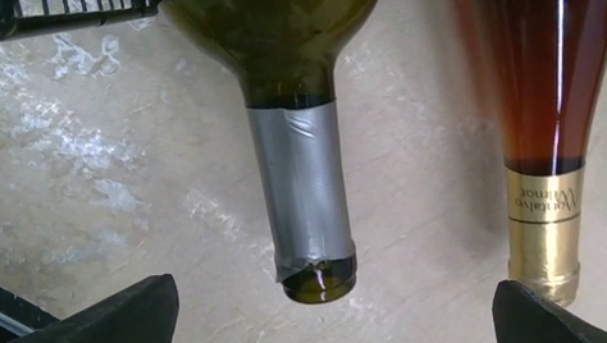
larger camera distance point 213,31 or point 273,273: Point 273,273.
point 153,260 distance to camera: 24.7 centimetres.
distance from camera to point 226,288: 25.4 centimetres.
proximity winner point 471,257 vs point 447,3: Point 447,3.
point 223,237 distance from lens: 24.7 centimetres.
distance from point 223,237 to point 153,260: 3.2 centimetres.
